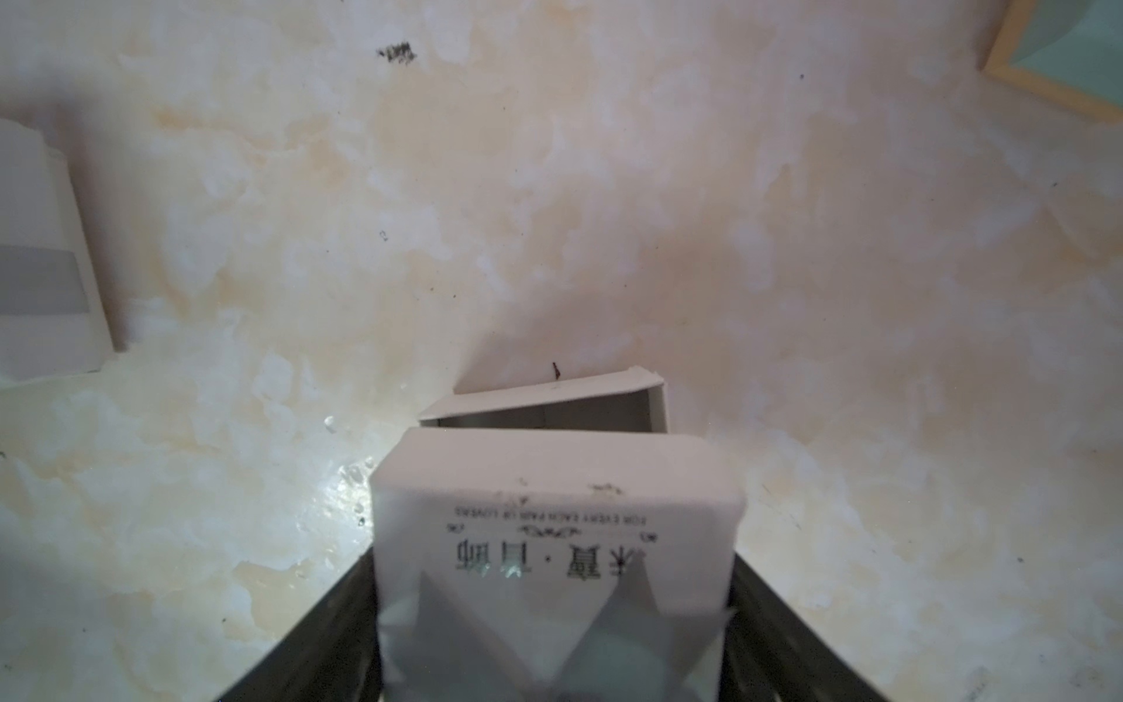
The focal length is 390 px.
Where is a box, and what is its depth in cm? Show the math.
Location: (555, 527)
Endpoints: (375, 534), (735, 534)
Size in the image = 735 - 375 = 360 px
Actual size ≈ 7.3 cm
Depth = focal length * actual size / size in the image = 390 * 7.3 / 360 = 7.9 cm
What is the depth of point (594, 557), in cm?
7.8
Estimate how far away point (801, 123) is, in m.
0.14
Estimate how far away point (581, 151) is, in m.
0.14
